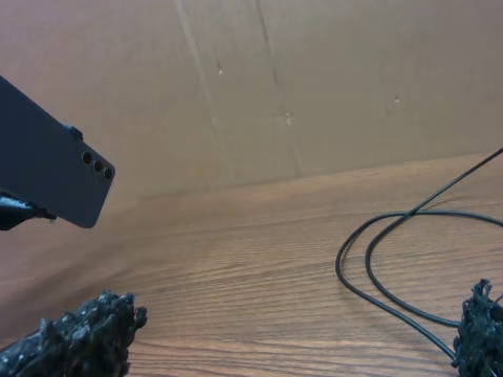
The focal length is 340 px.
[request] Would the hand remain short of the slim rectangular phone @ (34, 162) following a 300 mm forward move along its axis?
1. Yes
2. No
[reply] 2
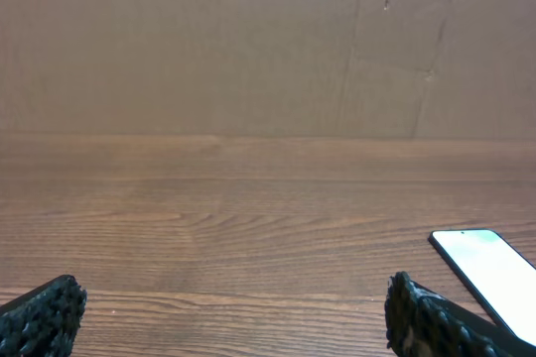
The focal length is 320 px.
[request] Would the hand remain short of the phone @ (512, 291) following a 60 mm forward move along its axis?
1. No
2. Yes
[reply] 2
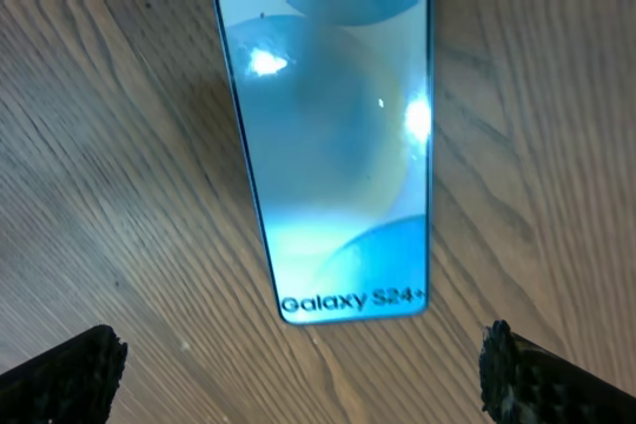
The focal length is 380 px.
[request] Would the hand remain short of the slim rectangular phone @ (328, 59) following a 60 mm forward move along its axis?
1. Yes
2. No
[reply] 1
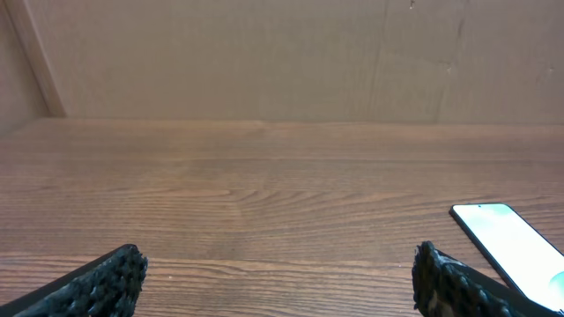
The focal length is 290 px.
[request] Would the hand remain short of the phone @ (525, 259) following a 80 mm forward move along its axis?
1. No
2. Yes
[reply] 2
